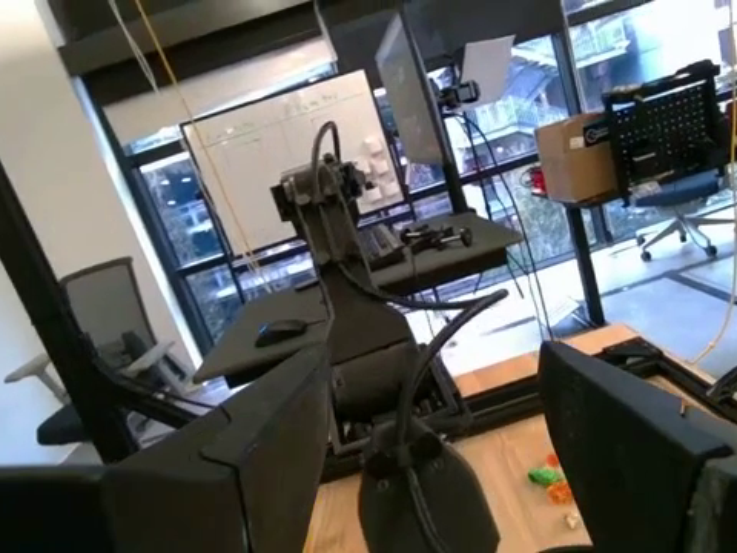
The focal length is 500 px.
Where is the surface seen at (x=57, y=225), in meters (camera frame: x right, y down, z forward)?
(-1.961, -0.325, 3.230)

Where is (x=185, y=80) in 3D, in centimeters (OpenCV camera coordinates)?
(-120.7, -129.3, 333.3)

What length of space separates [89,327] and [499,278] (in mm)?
2531

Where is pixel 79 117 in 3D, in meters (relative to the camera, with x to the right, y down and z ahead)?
(-1.874, -1.032, 3.305)

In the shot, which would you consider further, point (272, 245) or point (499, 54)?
point (272, 245)

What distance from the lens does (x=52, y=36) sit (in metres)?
3.252

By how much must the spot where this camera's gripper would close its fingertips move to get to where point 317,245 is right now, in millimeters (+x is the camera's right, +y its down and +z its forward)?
(-57, -43, 292)

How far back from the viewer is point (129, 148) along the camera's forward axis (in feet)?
11.516

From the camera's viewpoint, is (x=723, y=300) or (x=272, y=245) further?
(x=272, y=245)

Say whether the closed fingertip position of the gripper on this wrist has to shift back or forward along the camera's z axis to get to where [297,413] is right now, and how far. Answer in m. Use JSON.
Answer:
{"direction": "back", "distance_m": 0.029}

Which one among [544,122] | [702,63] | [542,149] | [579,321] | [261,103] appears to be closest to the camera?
[702,63]

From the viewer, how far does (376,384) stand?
319mm

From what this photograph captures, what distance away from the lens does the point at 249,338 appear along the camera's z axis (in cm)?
123.0

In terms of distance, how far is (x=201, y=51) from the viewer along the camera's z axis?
3287 millimetres

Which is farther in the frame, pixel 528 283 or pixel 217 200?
pixel 528 283

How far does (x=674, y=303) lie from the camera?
2.561 meters

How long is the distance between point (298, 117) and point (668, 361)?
2.806 m

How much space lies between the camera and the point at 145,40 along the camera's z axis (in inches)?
127.98

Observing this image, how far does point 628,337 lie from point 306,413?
804 millimetres

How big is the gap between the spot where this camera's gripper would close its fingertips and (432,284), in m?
0.954

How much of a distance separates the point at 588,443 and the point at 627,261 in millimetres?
3693

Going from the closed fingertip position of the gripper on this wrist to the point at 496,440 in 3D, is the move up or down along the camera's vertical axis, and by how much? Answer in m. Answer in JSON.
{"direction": "down", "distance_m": 0.196}

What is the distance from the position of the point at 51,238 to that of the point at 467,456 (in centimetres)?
336.4

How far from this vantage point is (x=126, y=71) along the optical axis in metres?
3.330

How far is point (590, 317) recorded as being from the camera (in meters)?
2.663

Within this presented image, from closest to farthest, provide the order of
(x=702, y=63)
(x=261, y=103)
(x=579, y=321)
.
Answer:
(x=702, y=63)
(x=579, y=321)
(x=261, y=103)

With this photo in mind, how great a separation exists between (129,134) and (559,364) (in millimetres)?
3863
